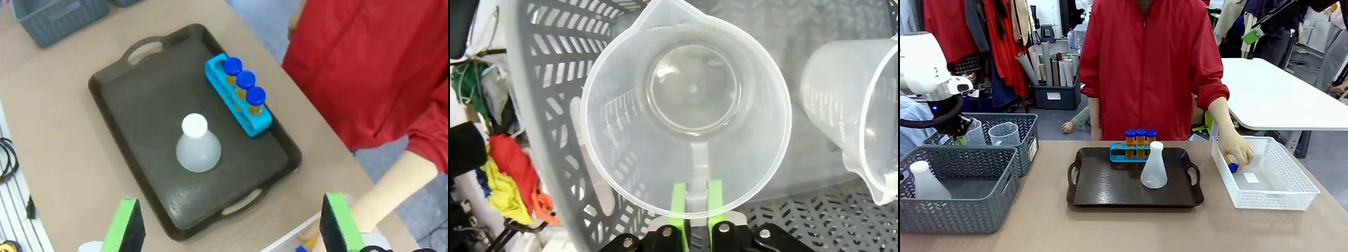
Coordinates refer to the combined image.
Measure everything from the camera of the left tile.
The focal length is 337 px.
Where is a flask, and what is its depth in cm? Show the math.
Pixel: (197, 148)
Edge pixels: (177, 142), (219, 142)
Apparent span = 219 - 177 = 42 px
Actual span: about 7.4 cm
Depth = focal length * actual span / apparent span = 337 * 7.4 / 42 = 59.4 cm
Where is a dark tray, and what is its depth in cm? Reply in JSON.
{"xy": [144, 112], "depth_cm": 66.6}
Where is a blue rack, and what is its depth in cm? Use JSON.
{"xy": [240, 103], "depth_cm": 61.7}
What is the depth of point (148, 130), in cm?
65.1
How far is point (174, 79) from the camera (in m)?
0.700
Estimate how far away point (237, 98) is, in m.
0.622
